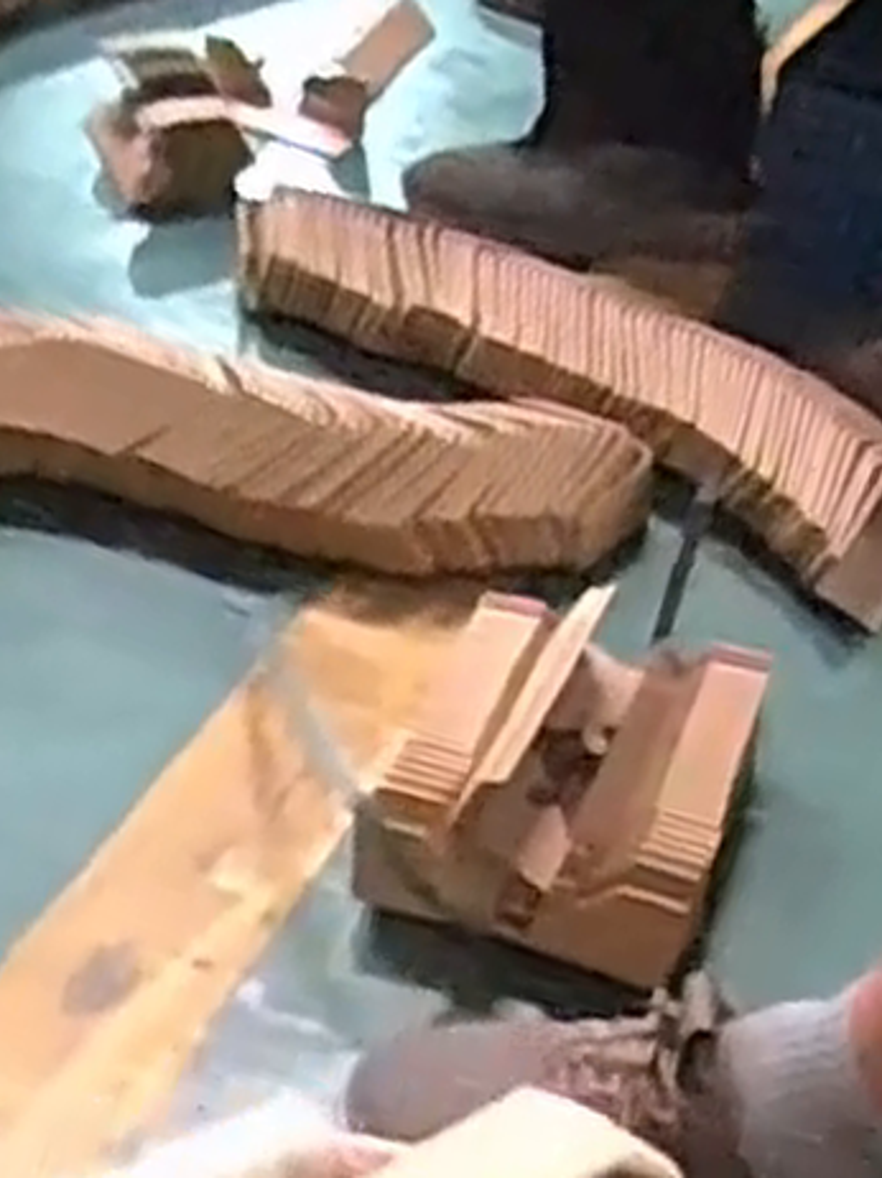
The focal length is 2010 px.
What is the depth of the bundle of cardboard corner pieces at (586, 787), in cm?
102.8
